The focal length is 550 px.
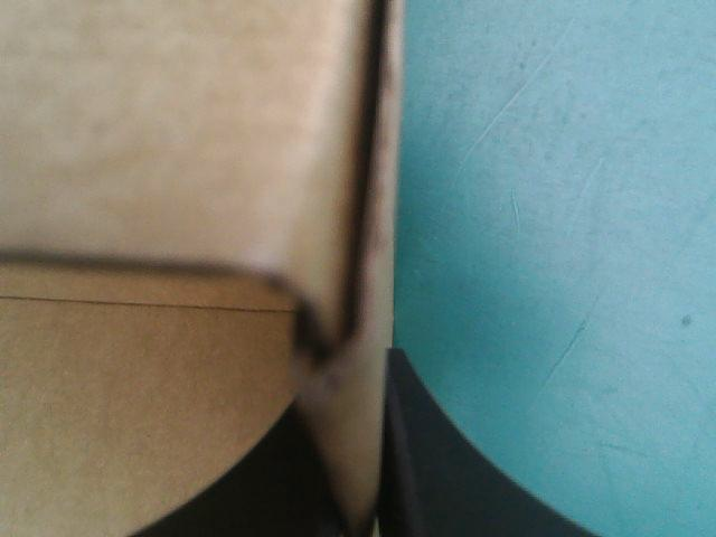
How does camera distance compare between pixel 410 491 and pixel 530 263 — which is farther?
pixel 530 263

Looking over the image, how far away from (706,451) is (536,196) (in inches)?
4.37

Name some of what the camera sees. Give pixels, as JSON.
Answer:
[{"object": "box", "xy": [180, 134]}]

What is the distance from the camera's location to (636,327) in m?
0.21

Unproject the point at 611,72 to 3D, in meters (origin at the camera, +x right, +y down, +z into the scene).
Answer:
(0.096, -0.064, 0.210)

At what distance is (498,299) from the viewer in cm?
21.9

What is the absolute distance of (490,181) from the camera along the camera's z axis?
21.9 centimetres

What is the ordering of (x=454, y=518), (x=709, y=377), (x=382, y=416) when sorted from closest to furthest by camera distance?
(x=454, y=518)
(x=382, y=416)
(x=709, y=377)

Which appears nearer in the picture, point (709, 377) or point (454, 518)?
point (454, 518)

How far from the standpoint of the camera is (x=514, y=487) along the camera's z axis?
0.07 m

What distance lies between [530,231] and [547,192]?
0.052 feet

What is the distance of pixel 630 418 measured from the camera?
0.21m

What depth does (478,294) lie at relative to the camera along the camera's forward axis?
220 millimetres

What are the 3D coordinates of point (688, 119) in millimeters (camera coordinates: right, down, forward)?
(121, -45, 204)

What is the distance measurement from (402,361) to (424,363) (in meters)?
0.12

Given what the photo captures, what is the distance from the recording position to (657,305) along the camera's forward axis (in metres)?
0.21

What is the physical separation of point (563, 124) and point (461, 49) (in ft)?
0.16

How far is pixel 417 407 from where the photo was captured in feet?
0.30
